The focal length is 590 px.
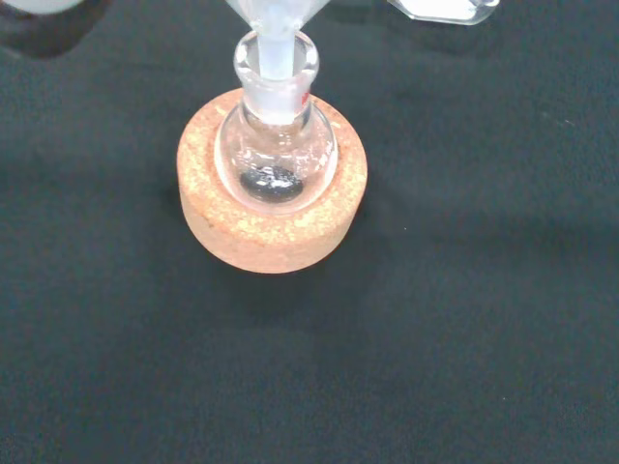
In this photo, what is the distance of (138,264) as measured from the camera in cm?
24.4

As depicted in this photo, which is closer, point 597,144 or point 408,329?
point 408,329

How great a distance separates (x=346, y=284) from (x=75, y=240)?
114mm

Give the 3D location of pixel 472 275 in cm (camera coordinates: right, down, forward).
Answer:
(7.1, 1.9, 26.3)

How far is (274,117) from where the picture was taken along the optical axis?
206 mm

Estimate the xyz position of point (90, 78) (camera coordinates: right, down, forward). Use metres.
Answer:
(-0.105, -0.073, 0.281)

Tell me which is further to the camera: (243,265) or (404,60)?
(404,60)

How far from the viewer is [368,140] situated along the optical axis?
0.29 meters

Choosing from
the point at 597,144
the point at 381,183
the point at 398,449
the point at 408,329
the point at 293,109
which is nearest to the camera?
the point at 293,109

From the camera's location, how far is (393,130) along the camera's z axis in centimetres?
29.4

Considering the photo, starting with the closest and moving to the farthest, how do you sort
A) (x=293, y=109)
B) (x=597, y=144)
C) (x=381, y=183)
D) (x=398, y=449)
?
(x=293, y=109) → (x=398, y=449) → (x=381, y=183) → (x=597, y=144)

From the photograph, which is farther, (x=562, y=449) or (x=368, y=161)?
(x=368, y=161)

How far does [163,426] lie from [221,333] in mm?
40

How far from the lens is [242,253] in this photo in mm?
236

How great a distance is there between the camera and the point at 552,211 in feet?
0.94

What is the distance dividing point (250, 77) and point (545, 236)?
16.4cm

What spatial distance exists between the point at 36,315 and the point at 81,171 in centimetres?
6.6

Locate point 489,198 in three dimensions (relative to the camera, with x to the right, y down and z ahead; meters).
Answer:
(0.085, -0.016, 0.284)

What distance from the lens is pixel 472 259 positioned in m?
0.27

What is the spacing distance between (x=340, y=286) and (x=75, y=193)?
0.12m

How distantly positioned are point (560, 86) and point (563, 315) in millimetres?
133

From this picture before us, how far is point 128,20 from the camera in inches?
11.81

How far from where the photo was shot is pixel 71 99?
0.27 metres
